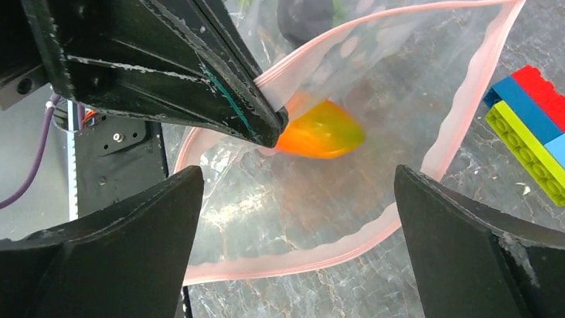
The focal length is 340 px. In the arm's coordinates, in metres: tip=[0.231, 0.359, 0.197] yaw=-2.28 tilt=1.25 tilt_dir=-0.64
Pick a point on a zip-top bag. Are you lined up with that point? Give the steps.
Zip-top bag: pixel (394, 86)
Spot straight below the gripper: (339, 216)
Gap right in the picture ≈ 0.062 m
Gap up in the picture ≈ 0.130 m
Picture right, in the arm's axes = (cos(yaw), sin(yaw)) = (cos(-2.28), sin(-2.28)) = (-0.651, -0.759)
Picture up, in the arm's axes = (-sin(yaw), cos(yaw)) = (0.759, -0.651)
Move = gap right × picture right + gap up × picture up = 0.062 × (-0.651, -0.759) + 0.130 × (0.759, -0.651) = (0.058, -0.132) m
Target = tip + move = (0.231, 0.359) + (0.058, -0.132) = (0.289, 0.227) m
Distance to move = √(0.058² + (-0.132)²) = 0.144 m
Lined up (within 0.02 m)? 0.144 ≥ 0.02, so no
